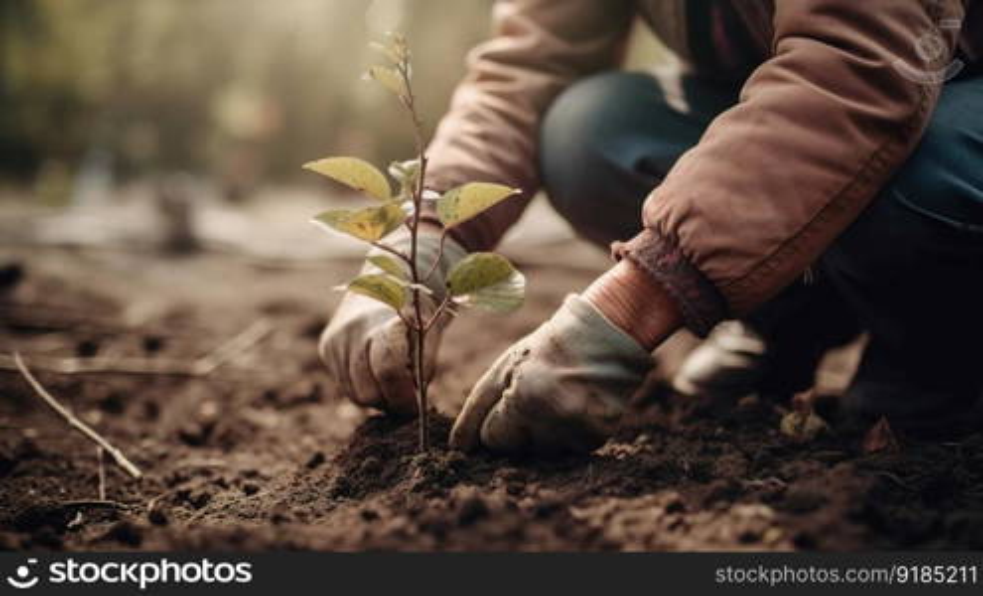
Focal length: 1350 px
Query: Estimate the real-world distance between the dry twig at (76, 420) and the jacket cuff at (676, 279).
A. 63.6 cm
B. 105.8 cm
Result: A. 63.6 cm
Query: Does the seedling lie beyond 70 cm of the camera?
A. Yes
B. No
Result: A. Yes
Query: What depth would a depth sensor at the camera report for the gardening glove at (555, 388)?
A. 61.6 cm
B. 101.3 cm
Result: B. 101.3 cm
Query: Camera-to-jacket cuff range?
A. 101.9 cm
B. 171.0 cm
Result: A. 101.9 cm
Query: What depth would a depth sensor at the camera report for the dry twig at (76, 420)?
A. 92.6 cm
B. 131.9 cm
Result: B. 131.9 cm
